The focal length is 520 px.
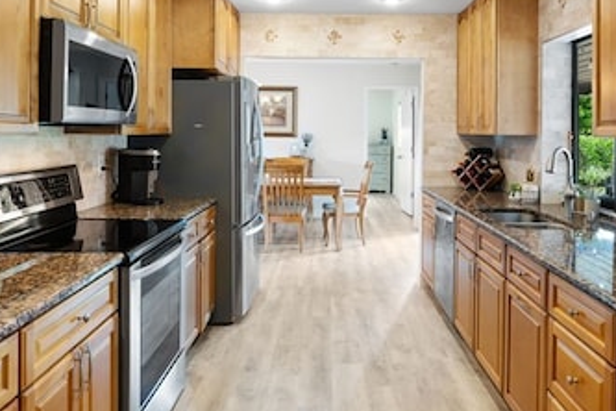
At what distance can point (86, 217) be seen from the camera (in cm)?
295

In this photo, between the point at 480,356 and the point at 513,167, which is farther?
the point at 513,167

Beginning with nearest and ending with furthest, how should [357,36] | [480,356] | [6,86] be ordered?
[6,86] → [480,356] → [357,36]

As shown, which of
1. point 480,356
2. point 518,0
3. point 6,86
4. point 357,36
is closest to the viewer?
point 6,86

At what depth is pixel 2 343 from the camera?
1.36 meters

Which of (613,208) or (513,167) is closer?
(613,208)

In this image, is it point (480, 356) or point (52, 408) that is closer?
point (52, 408)

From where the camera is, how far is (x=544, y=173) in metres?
3.52

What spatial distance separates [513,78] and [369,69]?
5354 mm

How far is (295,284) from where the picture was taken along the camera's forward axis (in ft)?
15.5

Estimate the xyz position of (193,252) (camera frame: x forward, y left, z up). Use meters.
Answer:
(3.12, 0.65, -0.25)

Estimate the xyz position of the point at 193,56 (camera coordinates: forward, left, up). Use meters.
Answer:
(3.80, 0.83, 1.11)

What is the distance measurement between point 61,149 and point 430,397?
2.33 meters

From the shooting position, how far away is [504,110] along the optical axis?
3.62 meters

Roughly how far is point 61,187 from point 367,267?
3161 mm

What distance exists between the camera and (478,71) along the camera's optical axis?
3958 millimetres

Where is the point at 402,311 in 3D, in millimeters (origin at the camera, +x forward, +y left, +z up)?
(3992, -717, -771)

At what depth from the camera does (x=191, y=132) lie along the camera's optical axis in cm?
360

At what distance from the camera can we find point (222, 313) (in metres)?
3.76

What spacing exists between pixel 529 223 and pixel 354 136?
20.1ft

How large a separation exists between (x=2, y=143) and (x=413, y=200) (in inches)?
222

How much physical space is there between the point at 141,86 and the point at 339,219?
3.24 m

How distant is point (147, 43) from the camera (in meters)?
3.21
